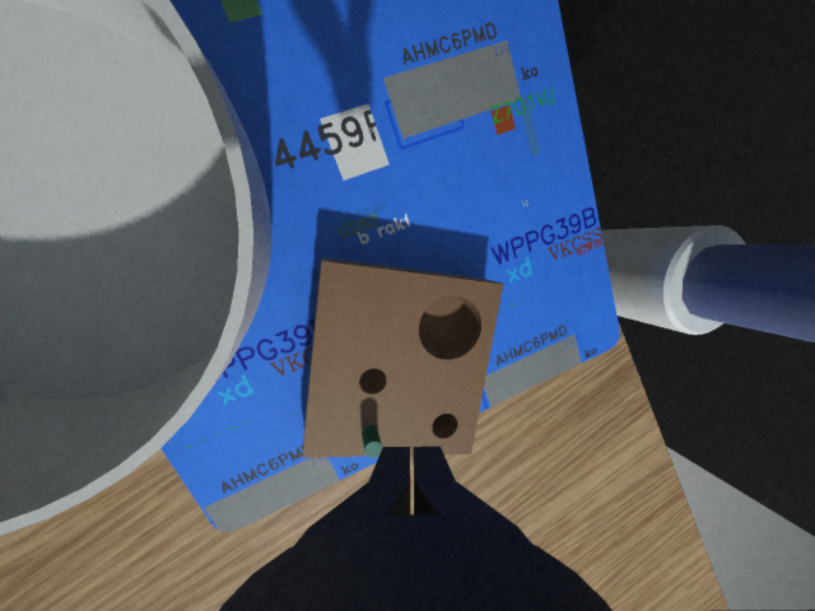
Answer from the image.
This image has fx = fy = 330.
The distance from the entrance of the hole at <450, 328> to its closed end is 2 centimetres.
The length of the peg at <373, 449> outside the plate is 2 centimetres.
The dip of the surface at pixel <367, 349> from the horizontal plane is 0 degrees.
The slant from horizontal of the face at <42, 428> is 83 degrees.
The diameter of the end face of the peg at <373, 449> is 1 centimetre.
